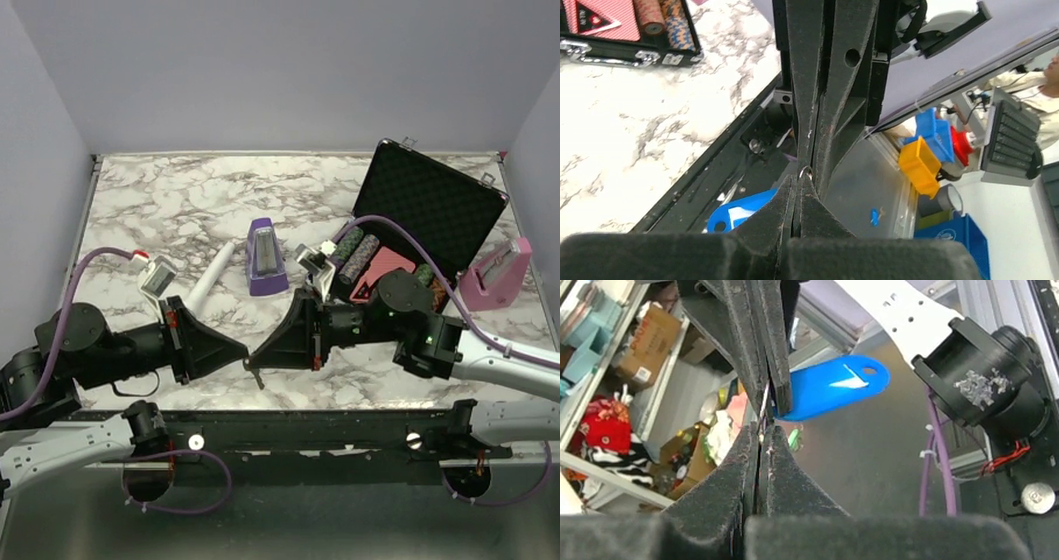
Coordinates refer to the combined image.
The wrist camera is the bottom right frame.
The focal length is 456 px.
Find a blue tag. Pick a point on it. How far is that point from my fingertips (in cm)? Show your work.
Where the fingertips would meet: pixel (764, 436), depth: about 14.9 cm
Blue tag: pixel (829, 389), depth: about 14.8 cm
Forward = object depth - fingertip depth = 14.8 - 14.9 = -0.1 cm
Right of the fingertips: about 2.1 cm
Down from the fingertips: about -1.5 cm
Total distance = sqrt(forward^2 + right^2 + down^2) = sqrt((-0.1)^2 + 2.1^2 + (-1.5)^2) = 2.6 cm
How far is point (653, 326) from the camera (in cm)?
232.4
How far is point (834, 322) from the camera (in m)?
0.773
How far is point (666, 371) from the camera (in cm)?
228.7
